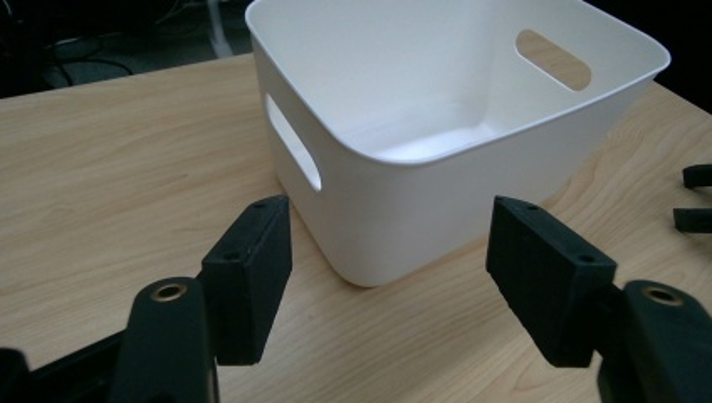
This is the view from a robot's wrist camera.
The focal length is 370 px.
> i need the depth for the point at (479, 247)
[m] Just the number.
0.314
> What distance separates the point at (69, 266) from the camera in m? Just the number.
0.270
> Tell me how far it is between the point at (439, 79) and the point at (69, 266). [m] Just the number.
0.375
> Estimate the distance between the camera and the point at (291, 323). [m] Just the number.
0.260
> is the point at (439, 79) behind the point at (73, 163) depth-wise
yep
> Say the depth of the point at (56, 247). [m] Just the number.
0.277
